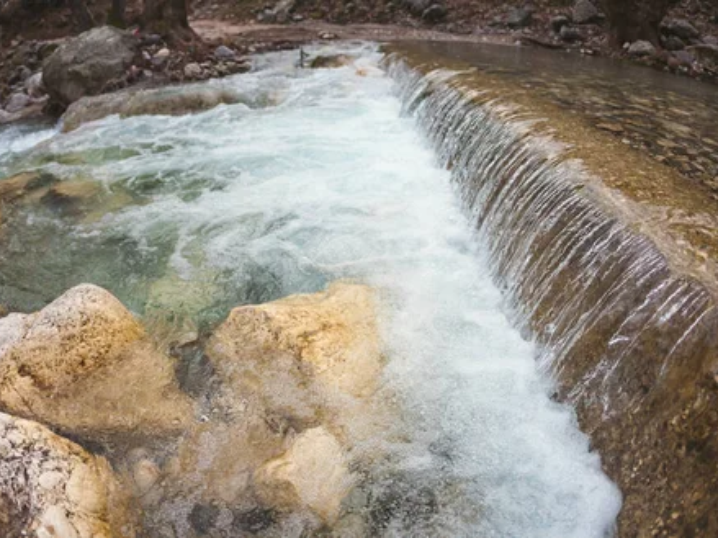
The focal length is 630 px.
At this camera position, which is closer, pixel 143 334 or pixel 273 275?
pixel 143 334

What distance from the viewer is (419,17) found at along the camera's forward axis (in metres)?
14.3

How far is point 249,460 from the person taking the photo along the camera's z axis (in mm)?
3212

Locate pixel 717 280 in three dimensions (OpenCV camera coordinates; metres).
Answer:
(1.68, 0.05, 2.97)

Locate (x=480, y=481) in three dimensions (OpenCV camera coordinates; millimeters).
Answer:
(599, 1054, 3124)

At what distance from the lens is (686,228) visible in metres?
3.43

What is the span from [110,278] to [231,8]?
1375 cm

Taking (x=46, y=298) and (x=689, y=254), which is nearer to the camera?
(x=689, y=254)

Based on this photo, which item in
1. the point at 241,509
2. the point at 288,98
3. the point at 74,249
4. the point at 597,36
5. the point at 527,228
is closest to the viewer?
the point at 241,509

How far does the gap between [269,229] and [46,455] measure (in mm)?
3026

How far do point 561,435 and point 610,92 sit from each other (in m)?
4.90

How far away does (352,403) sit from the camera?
3551 millimetres

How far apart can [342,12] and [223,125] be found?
8158 millimetres

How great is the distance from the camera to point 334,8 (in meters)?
15.5

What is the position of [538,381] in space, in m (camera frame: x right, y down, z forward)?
(1.06, 0.66, 3.71)

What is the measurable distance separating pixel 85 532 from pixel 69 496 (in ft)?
0.61

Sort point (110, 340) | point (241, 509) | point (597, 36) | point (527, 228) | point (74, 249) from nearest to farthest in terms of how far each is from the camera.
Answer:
point (241, 509) → point (110, 340) → point (527, 228) → point (74, 249) → point (597, 36)

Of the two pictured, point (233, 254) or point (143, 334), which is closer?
point (143, 334)

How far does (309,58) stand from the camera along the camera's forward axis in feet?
37.4

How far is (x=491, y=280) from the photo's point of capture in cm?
472

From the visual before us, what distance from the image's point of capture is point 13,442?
2.87 metres

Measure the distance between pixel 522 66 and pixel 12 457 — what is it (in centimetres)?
800

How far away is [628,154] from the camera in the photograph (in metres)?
4.53
